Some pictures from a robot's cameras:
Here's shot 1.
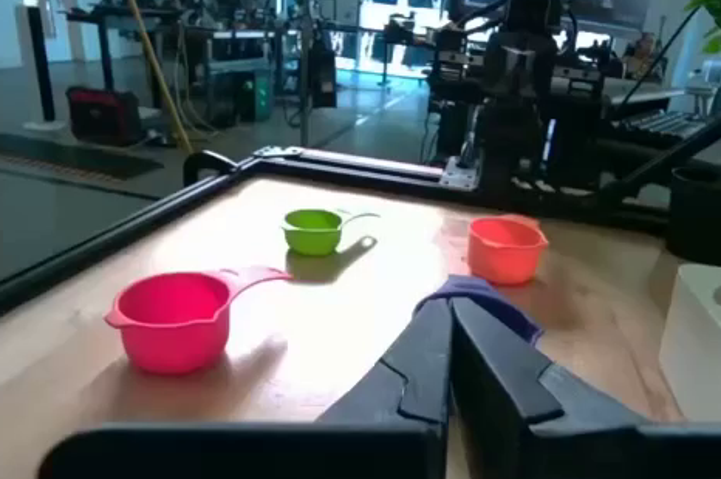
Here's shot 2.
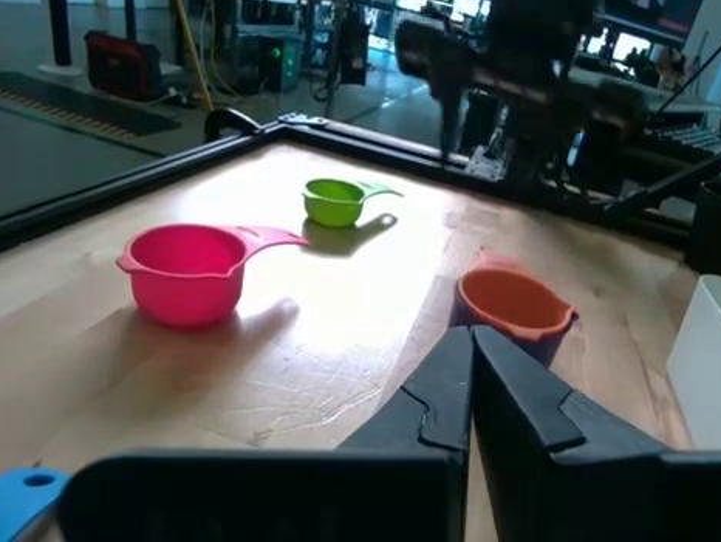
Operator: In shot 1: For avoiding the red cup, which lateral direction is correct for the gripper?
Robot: left
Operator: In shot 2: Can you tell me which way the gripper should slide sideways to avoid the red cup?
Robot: right
